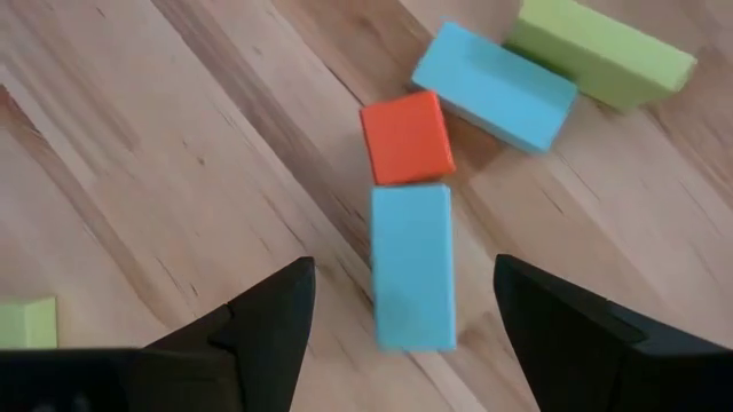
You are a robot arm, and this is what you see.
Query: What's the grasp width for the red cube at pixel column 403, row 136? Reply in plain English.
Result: The span of the red cube at pixel column 403, row 136 from edge to edge is 3.0 centimeters.
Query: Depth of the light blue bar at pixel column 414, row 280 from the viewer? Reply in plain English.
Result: The estimated depth of the light blue bar at pixel column 414, row 280 from the camera is 13.4 centimeters.
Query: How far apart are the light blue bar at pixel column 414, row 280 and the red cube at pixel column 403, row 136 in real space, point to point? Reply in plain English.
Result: The 3D distance between the light blue bar at pixel column 414, row 280 and the red cube at pixel column 403, row 136 comes to 5.3 centimeters.
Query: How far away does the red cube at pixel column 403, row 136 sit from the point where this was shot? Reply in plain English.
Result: The red cube at pixel column 403, row 136 is at a depth of 13.9 centimeters.
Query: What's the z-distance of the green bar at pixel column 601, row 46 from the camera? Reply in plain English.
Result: The green bar at pixel column 601, row 46 lies at roughly 12.9 centimeters from the camera.
